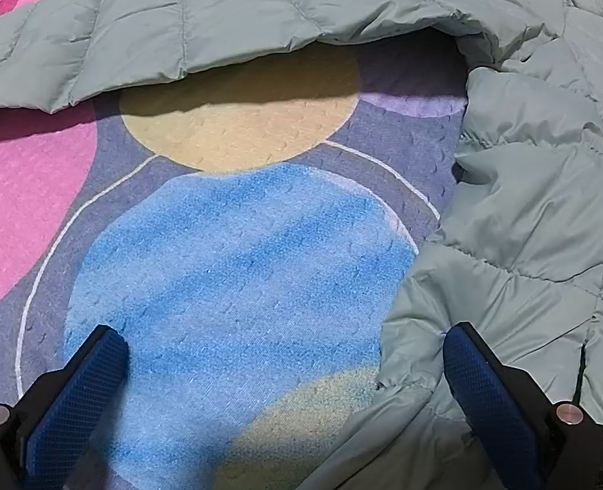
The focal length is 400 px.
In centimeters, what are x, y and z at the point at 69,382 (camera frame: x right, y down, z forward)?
(-5.2, 3.2, 7.7)

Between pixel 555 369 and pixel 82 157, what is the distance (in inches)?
6.76

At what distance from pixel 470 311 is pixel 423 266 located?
1.9 centimetres

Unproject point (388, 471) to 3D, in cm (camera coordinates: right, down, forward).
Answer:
(2.2, 5.6, 8.6)

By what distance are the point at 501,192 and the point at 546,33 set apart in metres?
0.130

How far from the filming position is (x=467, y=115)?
13.1cm

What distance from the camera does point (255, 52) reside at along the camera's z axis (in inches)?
5.44

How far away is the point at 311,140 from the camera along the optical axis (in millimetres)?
144

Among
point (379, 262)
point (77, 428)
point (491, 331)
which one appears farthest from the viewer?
point (379, 262)

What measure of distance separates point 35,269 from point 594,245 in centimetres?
17.7

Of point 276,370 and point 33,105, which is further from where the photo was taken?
point 33,105

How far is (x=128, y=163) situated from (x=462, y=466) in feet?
0.472

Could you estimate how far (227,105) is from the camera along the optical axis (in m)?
0.152

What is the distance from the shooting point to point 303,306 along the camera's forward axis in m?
0.113

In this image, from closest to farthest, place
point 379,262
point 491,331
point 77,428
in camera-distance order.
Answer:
1. point 77,428
2. point 491,331
3. point 379,262

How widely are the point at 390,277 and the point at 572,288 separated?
0.055m

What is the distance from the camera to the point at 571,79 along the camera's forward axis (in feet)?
0.476

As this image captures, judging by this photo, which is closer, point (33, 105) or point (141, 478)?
point (141, 478)

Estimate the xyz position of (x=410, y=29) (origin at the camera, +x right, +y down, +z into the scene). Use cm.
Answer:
(4.3, -8.3, 13.7)

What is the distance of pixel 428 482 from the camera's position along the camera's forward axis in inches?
3.31

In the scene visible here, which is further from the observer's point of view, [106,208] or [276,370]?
[106,208]

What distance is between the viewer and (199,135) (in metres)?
0.143

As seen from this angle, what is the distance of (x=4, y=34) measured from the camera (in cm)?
17.3
